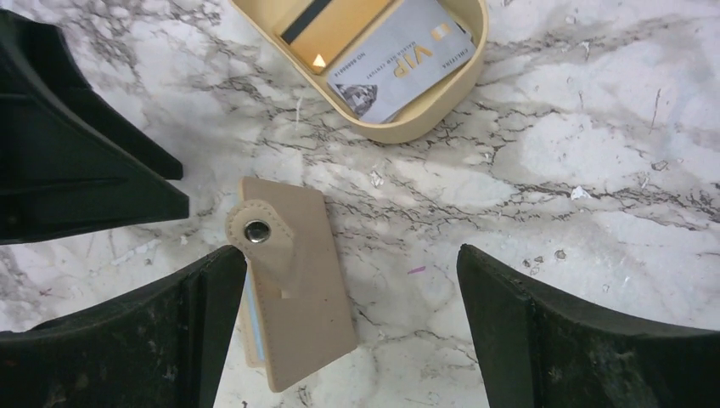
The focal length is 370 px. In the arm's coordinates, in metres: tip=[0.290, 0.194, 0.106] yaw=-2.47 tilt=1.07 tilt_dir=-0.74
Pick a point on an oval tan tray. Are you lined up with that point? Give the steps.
Oval tan tray: pixel (426, 110)
Spot straight below the gripper: (396, 259)
Gap right in the image ≈ 0.028 m
Gap up in the image ≈ 0.079 m
Image right, in the arm's axes = (cos(yaw), sin(yaw)) = (cos(-2.47), sin(-2.47)) = (-0.783, -0.622)
Image up, in the arm's axes = (-sin(yaw), cos(yaw)) = (0.622, -0.783)
Move = gap right × image right + gap up × image up = 0.028 × (-0.783, -0.622) + 0.079 × (0.622, -0.783) = (0.027, -0.079) m
New position = tip + move = (0.290, 0.194) + (0.027, -0.079) = (0.317, 0.115) m
Length of the move = √(0.027² + (-0.079)²) = 0.083 m
Lined up (within 0.02 m)? 0.083 ≥ 0.02, so no
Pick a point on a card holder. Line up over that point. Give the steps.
Card holder: pixel (295, 319)
Spot straight below the gripper: (396, 259)
Gap right in the image ≈ -0.038 m
Gap up in the image ≈ -0.031 m
Image right, in the arm's axes = (cos(yaw), sin(yaw)) = (cos(-2.47), sin(-2.47)) = (-0.783, -0.622)
Image up, in the arm's axes = (-sin(yaw), cos(yaw)) = (0.622, -0.783)
Move = gap right × image right + gap up × image up = -0.038 × (-0.783, -0.622) + (-0.031) × (0.622, -0.783) = (0.010, 0.048) m
New position = tip + move = (0.290, 0.194) + (0.010, 0.048) = (0.300, 0.242) m
Length of the move = √(0.010² + 0.048²) = 0.049 m
Lined up already (within 0.02 m)? 0.049 ≥ 0.02, so no
